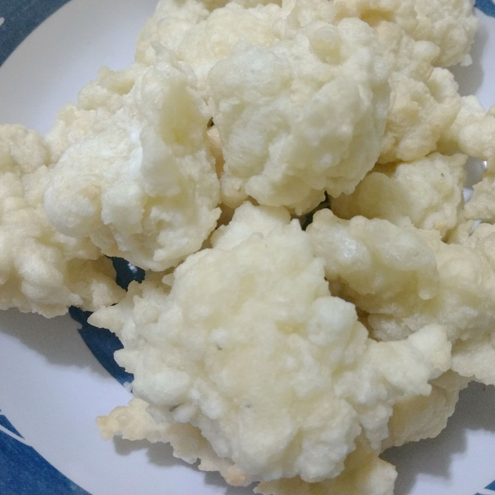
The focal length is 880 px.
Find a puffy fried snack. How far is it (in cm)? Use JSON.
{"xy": [265, 345], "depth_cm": 23.4}
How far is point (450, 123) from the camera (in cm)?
29.1
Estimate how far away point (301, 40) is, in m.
0.255
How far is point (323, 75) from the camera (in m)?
0.248
